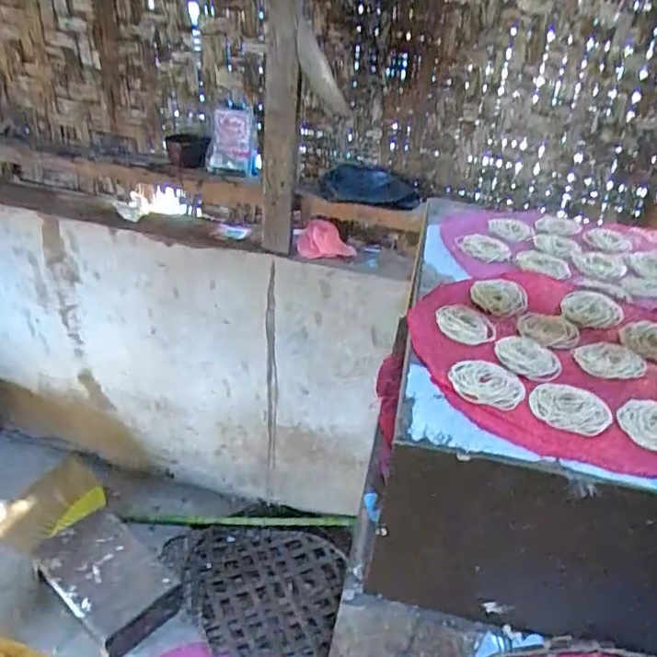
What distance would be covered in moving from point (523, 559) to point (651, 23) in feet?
3.069

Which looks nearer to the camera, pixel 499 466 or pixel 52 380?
pixel 499 466

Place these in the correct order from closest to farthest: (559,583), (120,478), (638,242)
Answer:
1. (559,583)
2. (638,242)
3. (120,478)

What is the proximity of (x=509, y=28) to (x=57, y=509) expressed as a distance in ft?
5.002

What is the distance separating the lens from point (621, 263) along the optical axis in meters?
0.850

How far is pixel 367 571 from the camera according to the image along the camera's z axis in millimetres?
680

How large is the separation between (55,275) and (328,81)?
807mm

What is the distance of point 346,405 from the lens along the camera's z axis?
1432 mm

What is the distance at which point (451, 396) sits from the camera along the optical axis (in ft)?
1.956

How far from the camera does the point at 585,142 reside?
1.139m

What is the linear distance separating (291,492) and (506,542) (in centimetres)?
113.3

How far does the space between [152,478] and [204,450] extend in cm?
21.4

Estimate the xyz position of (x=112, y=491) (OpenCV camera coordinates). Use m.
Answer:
(-0.617, 0.467, 1.738)

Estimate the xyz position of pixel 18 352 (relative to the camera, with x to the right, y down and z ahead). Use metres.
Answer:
(-0.808, 0.064, 1.584)

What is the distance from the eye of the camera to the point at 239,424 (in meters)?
1.572

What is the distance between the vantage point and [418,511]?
0.589m

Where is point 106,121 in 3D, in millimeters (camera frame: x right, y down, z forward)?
(-484, -452, 1322)

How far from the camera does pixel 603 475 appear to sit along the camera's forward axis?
52.3cm

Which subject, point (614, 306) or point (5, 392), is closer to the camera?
point (614, 306)

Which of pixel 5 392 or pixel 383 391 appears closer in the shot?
pixel 383 391

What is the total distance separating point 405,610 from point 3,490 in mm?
1454

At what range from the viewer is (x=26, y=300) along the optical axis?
4.808 feet

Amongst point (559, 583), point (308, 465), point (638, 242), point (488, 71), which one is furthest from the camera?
point (308, 465)
